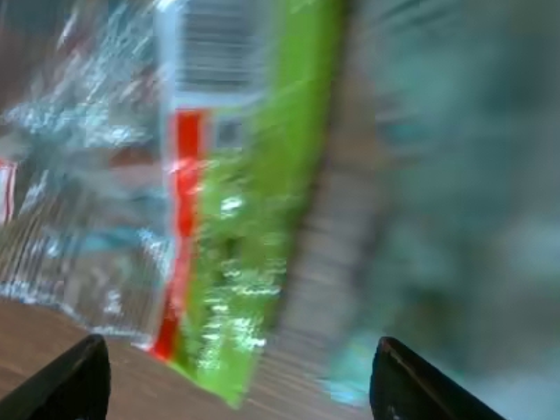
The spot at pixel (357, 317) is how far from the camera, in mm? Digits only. 148
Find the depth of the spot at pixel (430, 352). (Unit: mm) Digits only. 144
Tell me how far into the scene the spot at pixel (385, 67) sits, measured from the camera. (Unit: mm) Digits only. 113
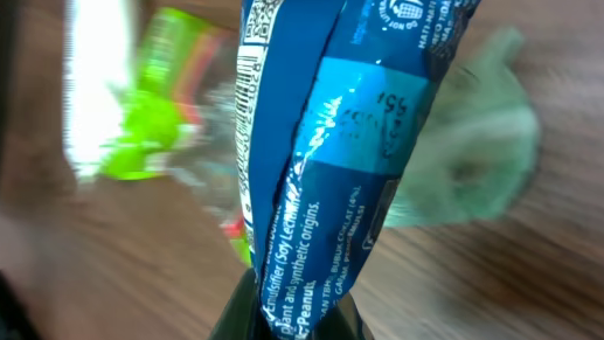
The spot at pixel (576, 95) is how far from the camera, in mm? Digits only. 162
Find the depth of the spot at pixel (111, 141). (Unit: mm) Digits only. 299
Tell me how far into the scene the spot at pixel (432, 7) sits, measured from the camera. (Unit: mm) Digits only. 54
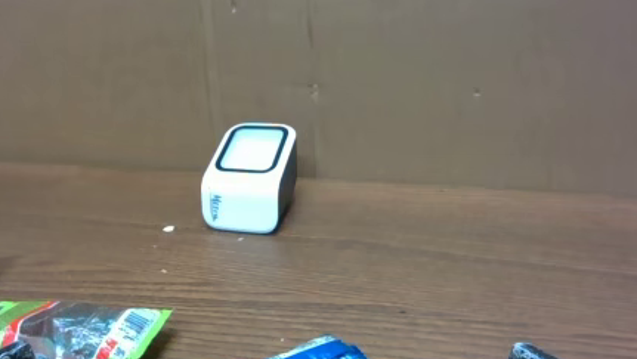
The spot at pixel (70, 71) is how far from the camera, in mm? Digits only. 700
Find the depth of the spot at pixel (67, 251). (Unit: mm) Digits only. 498
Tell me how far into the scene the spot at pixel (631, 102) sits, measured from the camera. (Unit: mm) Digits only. 553
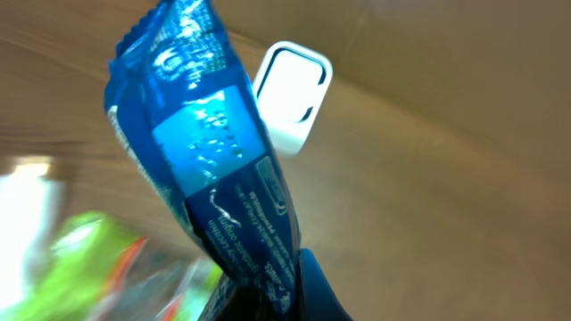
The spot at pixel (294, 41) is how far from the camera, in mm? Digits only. 445
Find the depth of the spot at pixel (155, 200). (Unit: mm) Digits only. 362
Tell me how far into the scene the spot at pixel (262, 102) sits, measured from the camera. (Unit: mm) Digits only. 353
